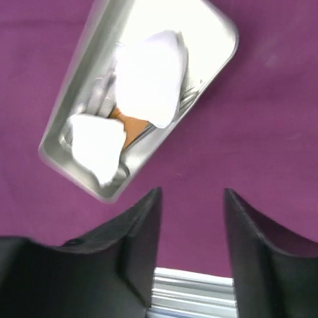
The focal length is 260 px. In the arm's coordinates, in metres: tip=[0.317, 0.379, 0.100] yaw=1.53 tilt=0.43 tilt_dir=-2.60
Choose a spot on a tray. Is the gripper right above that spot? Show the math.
Tray: pixel (176, 20)
Going straight down, the gripper lands at: (218, 135)
Gap right in the picture ≈ -0.032 m
Gap up in the picture ≈ 0.087 m
Picture right, in the arm's axes = (cos(yaw), sin(yaw)) = (cos(1.53), sin(1.53)) = (0.041, 0.999)
Picture up, in the arm's axes = (-sin(yaw), cos(yaw)) = (-0.999, 0.041)
Move = gap right * picture right + gap up * picture up = -0.032 * (0.041, 0.999) + 0.087 * (-0.999, 0.041) = (-0.088, -0.028) m
Goal = tip + move = (0.317, 0.379) + (-0.088, -0.028) = (0.229, 0.351) m
Length of the move = sqrt((-0.088)^2 + (-0.028)^2) = 0.092 m
Lined up (within 0.02 m)? 0.092 >= 0.02, so no
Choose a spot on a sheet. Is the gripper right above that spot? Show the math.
Sheet: pixel (309, 99)
Going straight down, the gripper lands at: (218, 135)
Gap right in the picture ≈ 0.067 m
Gap up in the picture ≈ 0.036 m
Picture right, in the arm's axes = (cos(yaw), sin(yaw)) = (cos(1.53), sin(1.53)) = (0.041, 0.999)
Picture up, in the arm's axes = (-sin(yaw), cos(yaw)) = (-0.999, 0.041)
Move = gap right * picture right + gap up * picture up = 0.067 * (0.041, 0.999) + 0.036 * (-0.999, 0.041) = (-0.033, 0.068) m
Goal = tip + move = (0.317, 0.379) + (-0.033, 0.068) = (0.284, 0.447) m
Length of the move = sqrt((-0.033)^2 + 0.068^2) = 0.076 m
Lined up (within 0.02 m)? 0.076 >= 0.02, so no
